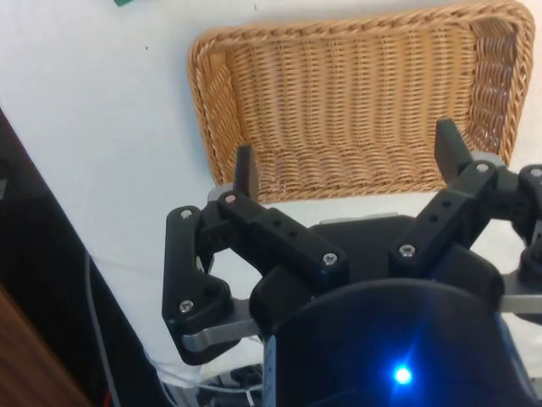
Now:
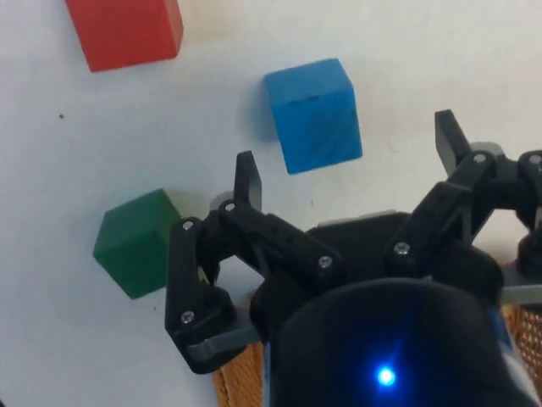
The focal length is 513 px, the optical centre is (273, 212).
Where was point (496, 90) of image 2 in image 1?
out of view
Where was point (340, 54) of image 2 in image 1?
out of view
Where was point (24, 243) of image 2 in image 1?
out of view
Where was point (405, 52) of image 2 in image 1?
out of view
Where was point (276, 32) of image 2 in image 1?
out of view
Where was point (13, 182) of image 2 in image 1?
out of view
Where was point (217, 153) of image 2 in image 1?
out of view
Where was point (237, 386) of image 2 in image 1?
[216, 117]
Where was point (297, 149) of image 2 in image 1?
out of view
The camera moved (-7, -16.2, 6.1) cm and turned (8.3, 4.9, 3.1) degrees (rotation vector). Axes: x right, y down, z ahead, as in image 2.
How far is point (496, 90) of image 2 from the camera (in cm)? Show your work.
Same point in image 1: out of view, so can't triangulate
Depth ≈ 35.9 cm
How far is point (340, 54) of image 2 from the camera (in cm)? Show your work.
Same point in image 1: out of view, so can't triangulate
Depth ≈ 33.6 cm
